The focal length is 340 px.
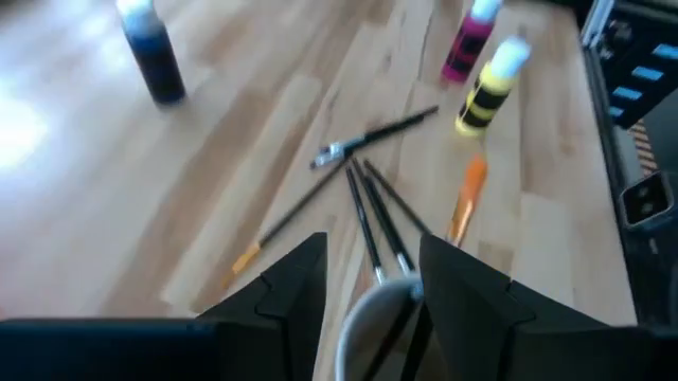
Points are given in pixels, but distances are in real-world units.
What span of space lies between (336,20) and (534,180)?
0.323m

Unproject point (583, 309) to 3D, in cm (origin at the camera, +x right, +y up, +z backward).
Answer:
(19.6, -9.4, -27.5)

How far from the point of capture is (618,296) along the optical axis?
285mm

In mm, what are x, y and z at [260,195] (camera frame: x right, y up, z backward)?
(-70, -2, -298)

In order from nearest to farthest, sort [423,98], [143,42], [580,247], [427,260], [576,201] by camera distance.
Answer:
[427,260]
[143,42]
[580,247]
[576,201]
[423,98]

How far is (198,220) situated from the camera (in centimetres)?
27.7

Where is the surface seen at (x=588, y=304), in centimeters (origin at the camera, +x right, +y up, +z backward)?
(20.3, -9.1, -27.8)

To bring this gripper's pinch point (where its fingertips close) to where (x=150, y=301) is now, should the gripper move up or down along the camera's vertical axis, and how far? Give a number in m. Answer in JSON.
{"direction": "down", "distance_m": 0.057}

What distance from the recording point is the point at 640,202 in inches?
12.03

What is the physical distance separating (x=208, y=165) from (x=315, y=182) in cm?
9.7

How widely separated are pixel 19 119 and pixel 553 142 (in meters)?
0.537

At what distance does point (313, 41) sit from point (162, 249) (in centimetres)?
30.6

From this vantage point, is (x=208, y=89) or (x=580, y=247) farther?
(x=208, y=89)

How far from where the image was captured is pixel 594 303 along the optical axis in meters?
0.279

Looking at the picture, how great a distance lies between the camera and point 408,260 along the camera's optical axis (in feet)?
0.904

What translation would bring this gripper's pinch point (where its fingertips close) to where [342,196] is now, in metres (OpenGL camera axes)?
(-0.009, 0.016, -0.198)

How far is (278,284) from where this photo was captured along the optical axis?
0.071 meters

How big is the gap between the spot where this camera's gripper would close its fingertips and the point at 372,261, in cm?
16.9

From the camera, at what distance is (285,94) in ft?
1.219

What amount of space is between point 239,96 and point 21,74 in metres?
0.216

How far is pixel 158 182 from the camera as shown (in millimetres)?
292

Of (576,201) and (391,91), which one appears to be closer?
(576,201)

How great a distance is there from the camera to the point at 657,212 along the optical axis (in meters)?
0.287

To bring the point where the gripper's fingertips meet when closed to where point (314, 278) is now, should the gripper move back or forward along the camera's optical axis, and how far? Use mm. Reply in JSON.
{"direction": "back", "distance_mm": 28}

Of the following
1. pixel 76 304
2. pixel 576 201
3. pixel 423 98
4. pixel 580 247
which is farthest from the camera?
pixel 423 98

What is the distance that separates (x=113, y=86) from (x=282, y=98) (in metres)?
0.171

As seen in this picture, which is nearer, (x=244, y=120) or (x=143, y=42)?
(x=143, y=42)
